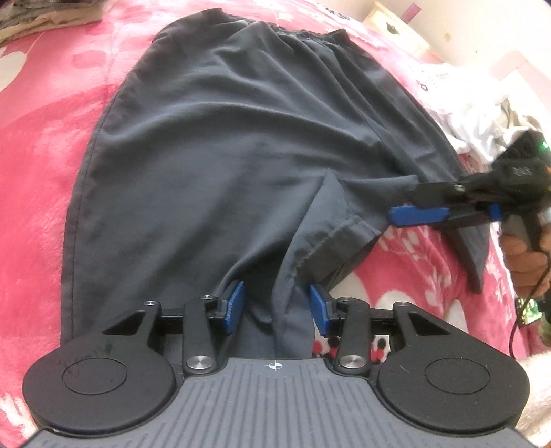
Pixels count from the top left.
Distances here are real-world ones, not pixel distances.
Question: How far does point (189,155) sit from point (157,191)?
Answer: 36 millimetres

Question: Estimate the distance that separates point (448,248) and point (351,342).
Answer: 269 millimetres

Question: What distance separates point (351,342) from the camera?
Answer: 70 millimetres

Question: Give me the depth of point (157,191).
Answer: 152 millimetres

Question: Tell me the distance from the viewpoint to point (448,248).
Answer: 264 millimetres

Question: What's the depth to point (284,334)?
Answer: 134 millimetres

Question: How much farther away does point (385,26) sit than point (189,155)?
Answer: 863 millimetres

